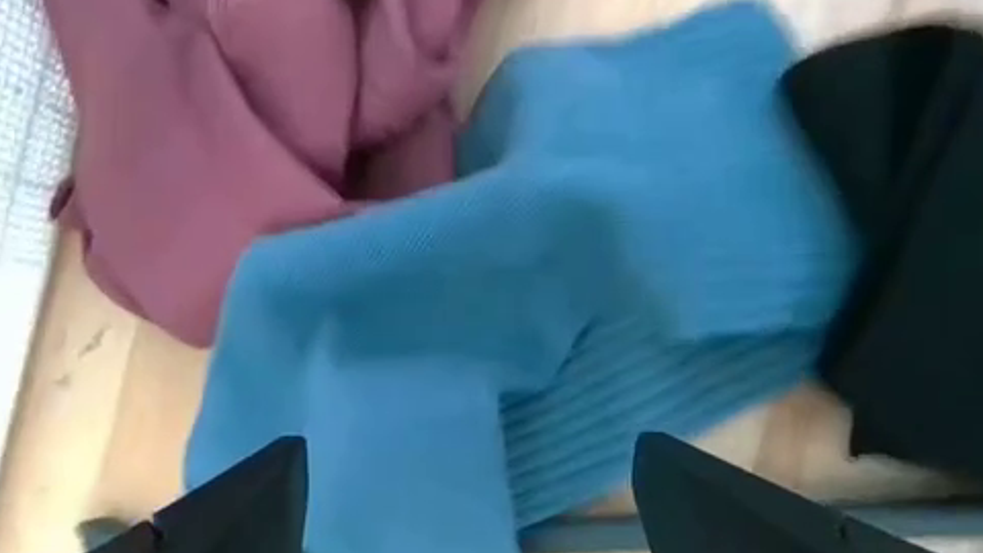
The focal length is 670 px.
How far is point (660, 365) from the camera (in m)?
0.152
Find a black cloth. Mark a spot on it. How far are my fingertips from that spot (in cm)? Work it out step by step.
Where the fingertips would meet: pixel (466, 456), depth ≈ 11.0 cm
Black cloth: pixel (924, 119), depth ≈ 13.1 cm
Forward = object depth - fingertip depth = 13.1 - 11.0 = 2.1 cm
Right of the fingertips ≈ 9.3 cm
Down from the fingertips ≈ -6.3 cm
Distance = sqrt(forward^2 + right^2 + down^2) = sqrt(2.1^2 + 9.3^2 + (-6.3)^2) = 11.4 cm
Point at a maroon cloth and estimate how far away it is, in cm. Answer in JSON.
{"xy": [261, 74], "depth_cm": 16.3}
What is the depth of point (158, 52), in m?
0.173
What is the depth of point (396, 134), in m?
0.167
